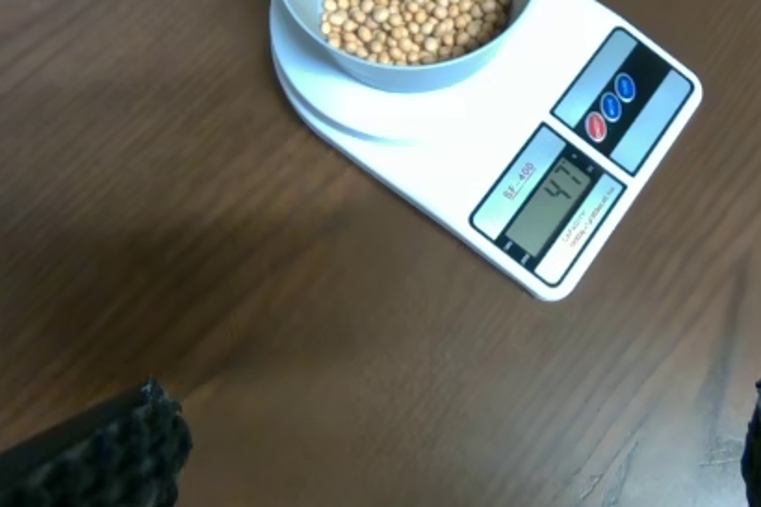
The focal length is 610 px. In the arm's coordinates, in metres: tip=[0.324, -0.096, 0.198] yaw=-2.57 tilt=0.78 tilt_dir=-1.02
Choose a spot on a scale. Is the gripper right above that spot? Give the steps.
Scale: pixel (522, 151)
Where the gripper would land: (454, 419)
Gap right in the image ≈ 0.033 m
Gap up in the image ≈ 0.130 m
Image right, in the arm's axes = (cos(yaw), sin(yaw)) = (cos(-2.57), sin(-2.57)) = (-0.841, -0.541)
Image up, in the arm's axes = (-sin(yaw), cos(yaw)) = (0.541, -0.841)
Move = gap right * image right + gap up * image up = 0.033 * (-0.841, -0.541) + 0.130 * (0.541, -0.841) = (0.043, -0.127) m
New position = tip + move = (0.324, -0.096) + (0.043, -0.127) = (0.367, -0.223) m
Length of the move = sqrt(0.043^2 + (-0.127)^2) = 0.134 m
Lined up (within 0.02 m)? 0.134 >= 0.02, so no
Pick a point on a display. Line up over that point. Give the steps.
Display: pixel (567, 182)
Where the gripper would land: (454, 419)
Gap right in the image ≈ 0.055 m
Gap up in the image ≈ 0.115 m
Image right, in the arm's axes = (cos(yaw), sin(yaw)) = (cos(-2.57), sin(-2.57)) = (-0.841, -0.541)
Image up, in the arm's axes = (-sin(yaw), cos(yaw)) = (0.541, -0.841)
Move = gap right * image right + gap up * image up = 0.055 * (-0.841, -0.541) + 0.115 * (0.541, -0.841) = (0.016, -0.126) m
New position = tip + move = (0.324, -0.096) + (0.016, -0.126) = (0.340, -0.222) m
Length of the move = sqrt(0.016^2 + (-0.126)^2) = 0.127 m
Lined up before moving (within 0.02 m)? 0.127 >= 0.02, so no
